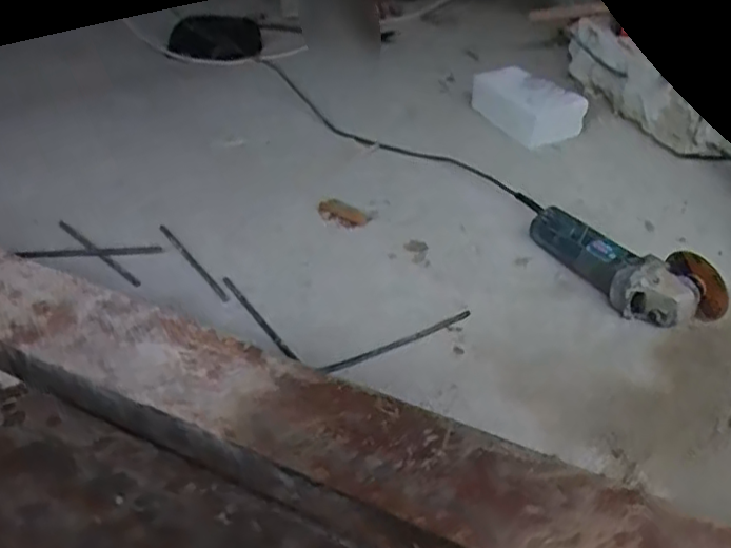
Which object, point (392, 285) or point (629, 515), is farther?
point (392, 285)

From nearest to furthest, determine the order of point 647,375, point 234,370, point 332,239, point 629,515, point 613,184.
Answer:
point 629,515 < point 234,370 < point 647,375 < point 332,239 < point 613,184

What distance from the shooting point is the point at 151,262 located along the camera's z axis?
0.931 metres

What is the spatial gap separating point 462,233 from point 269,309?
1.032 ft

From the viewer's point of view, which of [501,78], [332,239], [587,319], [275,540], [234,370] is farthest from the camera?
[501,78]

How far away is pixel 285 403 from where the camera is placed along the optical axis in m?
0.636

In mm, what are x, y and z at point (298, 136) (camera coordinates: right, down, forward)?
(-122, -252, 1242)

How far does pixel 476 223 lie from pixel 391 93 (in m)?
0.493

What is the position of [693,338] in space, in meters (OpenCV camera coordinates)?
(0.407, 0.080, 0.841)

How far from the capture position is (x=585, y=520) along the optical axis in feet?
1.802

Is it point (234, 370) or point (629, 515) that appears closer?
point (629, 515)

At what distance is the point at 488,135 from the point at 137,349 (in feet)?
2.597

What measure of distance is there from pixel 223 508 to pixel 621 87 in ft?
3.693

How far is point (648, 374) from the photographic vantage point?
2.608 ft

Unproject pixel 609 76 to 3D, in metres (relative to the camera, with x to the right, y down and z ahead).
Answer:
(0.476, -0.386, 1.324)

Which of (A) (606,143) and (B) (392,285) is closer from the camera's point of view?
(B) (392,285)

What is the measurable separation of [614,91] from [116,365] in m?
1.069

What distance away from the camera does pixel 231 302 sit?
87.5cm

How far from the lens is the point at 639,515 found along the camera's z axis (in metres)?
0.552

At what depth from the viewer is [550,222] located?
3.129 feet

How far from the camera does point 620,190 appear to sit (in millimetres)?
1104

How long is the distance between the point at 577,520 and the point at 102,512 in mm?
368

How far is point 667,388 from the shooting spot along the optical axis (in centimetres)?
78.0
